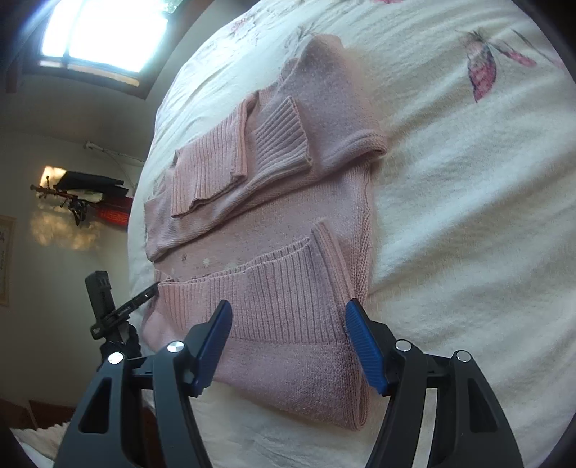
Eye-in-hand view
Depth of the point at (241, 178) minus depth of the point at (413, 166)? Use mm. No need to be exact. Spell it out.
one hundred nineteen millimetres

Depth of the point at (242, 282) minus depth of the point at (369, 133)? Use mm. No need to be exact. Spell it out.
eighty-six millimetres

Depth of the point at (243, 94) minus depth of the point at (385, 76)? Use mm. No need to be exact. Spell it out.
one hundred seventy millimetres

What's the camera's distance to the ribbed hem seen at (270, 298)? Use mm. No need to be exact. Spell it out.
one hundred ninety-seven millimetres

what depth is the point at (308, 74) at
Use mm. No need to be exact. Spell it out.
one hundred seventy-nine millimetres

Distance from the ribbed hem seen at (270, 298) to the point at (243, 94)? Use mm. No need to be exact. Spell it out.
three hundred thirty-three millimetres

